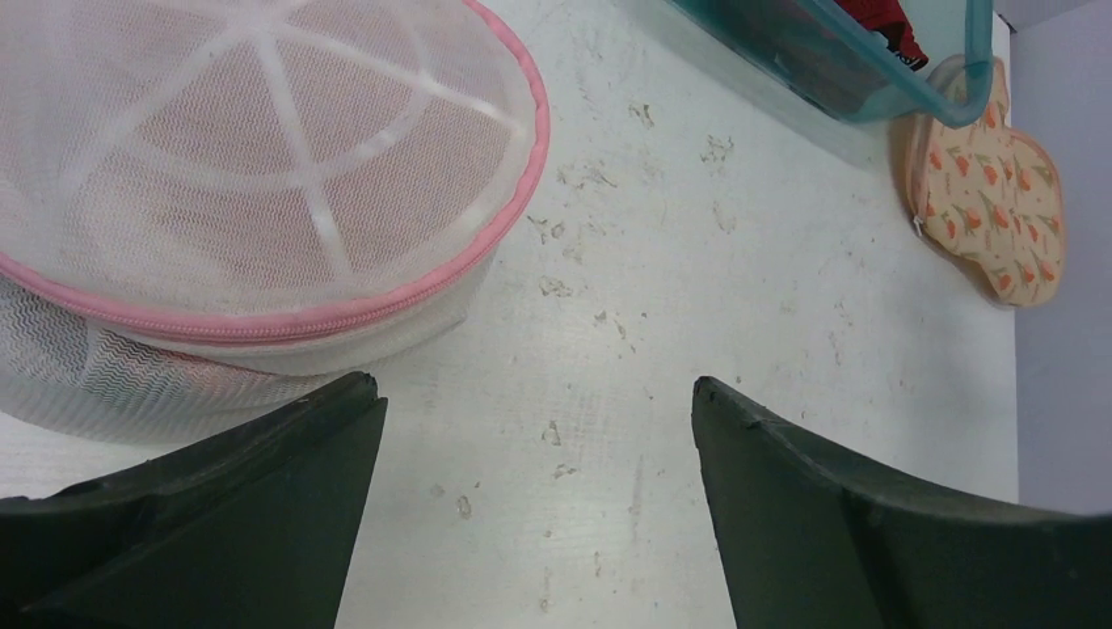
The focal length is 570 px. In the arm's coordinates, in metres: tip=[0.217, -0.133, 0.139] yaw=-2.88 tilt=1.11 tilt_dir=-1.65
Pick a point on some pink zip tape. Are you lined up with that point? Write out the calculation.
Pink zip tape: pixel (328, 315)
Going straight down, the gripper lands at: (382, 386)
Gap right in the picture ≈ -0.048 m
Gap up in the picture ≈ 0.017 m
Picture right, in the arm's axes = (cos(yaw), sin(yaw)) = (cos(-2.88), sin(-2.88)) = (-0.966, -0.259)
Picture up, in the arm's axes = (-sin(yaw), cos(yaw)) = (0.259, -0.966)
Move = gap right × picture right + gap up × picture up = -0.048 × (-0.966, -0.259) + 0.017 × (0.259, -0.966) = (0.051, -0.004) m
Goal = tip + move = (0.217, -0.133) + (0.051, -0.004) = (0.268, -0.137) m
Length of the move = √(0.051² + (-0.004)²) = 0.051 m
Lined up (within 0.02 m)? 0.051 ≥ 0.02, so no
